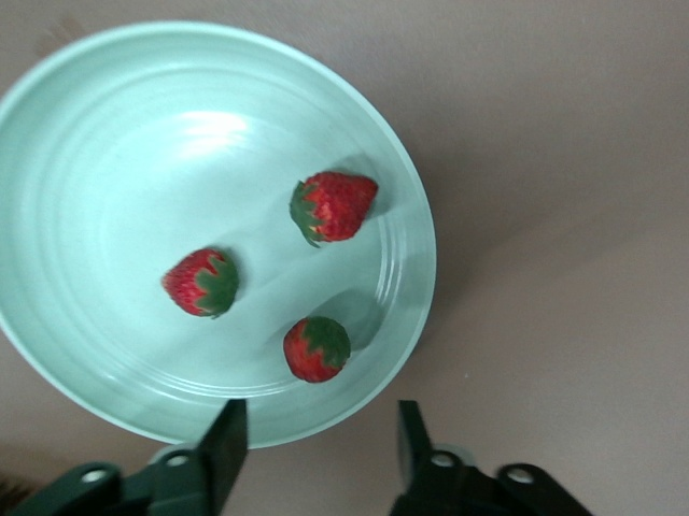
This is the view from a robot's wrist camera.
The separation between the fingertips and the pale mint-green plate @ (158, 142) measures 13.6 centimeters.
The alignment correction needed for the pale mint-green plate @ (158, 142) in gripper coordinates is 7.2 centimeters left and 11.3 centimeters up.
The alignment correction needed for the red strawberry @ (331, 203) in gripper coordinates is 0.4 centimeters right and 8.5 centimeters up.
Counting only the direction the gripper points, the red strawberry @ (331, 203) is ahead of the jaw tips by 0.6 centimeters.
